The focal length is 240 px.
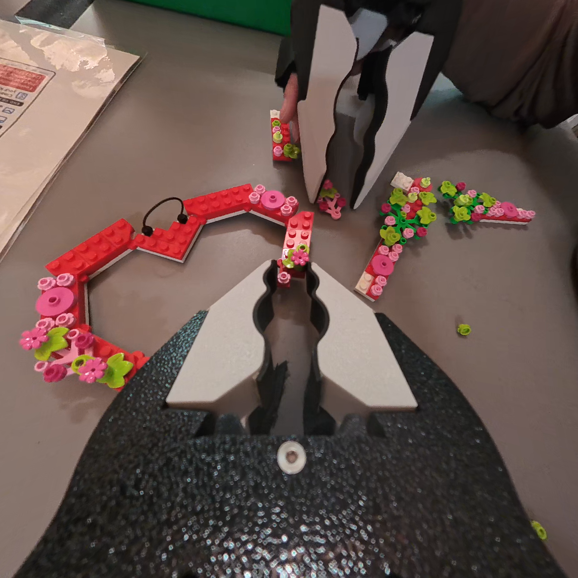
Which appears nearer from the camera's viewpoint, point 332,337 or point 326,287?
point 332,337

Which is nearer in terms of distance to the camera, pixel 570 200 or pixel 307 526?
pixel 307 526

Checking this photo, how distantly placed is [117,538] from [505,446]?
7.73 inches

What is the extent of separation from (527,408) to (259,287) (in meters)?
0.190

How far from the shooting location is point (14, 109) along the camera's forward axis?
0.600 feet

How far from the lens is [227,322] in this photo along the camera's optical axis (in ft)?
0.294

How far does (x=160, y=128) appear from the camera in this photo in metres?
0.199

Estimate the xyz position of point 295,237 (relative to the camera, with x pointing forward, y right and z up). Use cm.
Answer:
(15.6, 0.4, 3.3)

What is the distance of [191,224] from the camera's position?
15.9cm

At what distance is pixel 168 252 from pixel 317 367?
0.123 m

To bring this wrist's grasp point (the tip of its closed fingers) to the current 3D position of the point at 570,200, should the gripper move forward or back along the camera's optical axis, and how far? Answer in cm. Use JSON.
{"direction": "forward", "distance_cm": 9.7}

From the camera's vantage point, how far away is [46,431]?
114 mm

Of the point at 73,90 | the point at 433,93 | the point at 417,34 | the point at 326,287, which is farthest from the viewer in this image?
the point at 433,93

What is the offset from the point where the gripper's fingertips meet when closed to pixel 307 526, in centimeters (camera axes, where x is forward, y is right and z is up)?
(-11.1, 0.3, -5.5)

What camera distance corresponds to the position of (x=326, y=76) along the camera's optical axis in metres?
0.143

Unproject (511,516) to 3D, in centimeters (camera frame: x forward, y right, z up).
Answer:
(4.5, 4.2, -4.3)

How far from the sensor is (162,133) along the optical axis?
0.648 feet

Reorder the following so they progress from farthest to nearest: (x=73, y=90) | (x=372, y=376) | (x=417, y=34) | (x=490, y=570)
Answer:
(x=73, y=90) → (x=417, y=34) → (x=372, y=376) → (x=490, y=570)

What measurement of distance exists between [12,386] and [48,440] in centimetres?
3.3

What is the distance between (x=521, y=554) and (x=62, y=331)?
6.50 inches

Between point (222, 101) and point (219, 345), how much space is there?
0.243m

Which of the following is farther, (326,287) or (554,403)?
(554,403)

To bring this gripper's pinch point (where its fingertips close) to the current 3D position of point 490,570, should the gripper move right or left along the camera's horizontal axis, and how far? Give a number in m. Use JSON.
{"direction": "right", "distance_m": 0.031}

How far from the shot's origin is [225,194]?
0.167 m

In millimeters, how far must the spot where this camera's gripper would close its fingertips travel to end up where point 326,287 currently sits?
48

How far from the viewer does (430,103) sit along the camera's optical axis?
0.278 meters

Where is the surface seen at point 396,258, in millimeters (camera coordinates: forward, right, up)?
(173, 76, 22)
